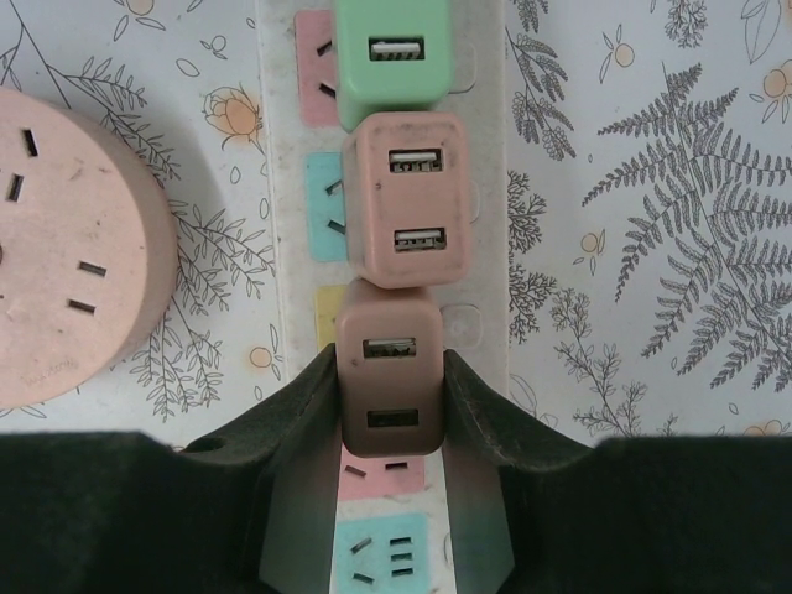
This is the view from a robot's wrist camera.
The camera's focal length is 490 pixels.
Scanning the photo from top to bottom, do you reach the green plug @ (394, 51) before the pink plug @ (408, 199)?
yes

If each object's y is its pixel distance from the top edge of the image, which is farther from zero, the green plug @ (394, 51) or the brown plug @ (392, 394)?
the brown plug

